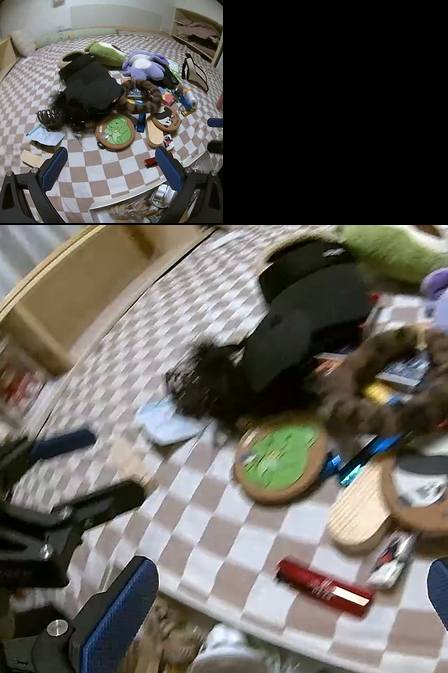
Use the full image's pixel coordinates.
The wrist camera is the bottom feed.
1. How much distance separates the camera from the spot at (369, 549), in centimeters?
About 22.0 centimeters
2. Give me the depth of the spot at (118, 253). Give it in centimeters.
About 102.9 centimeters
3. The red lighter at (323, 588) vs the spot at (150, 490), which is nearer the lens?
The red lighter at (323, 588)
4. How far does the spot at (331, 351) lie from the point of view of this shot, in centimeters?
About 36.3 centimeters
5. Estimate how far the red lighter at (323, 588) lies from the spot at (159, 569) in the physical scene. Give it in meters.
About 0.177 meters
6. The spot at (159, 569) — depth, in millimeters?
About 316 millimeters
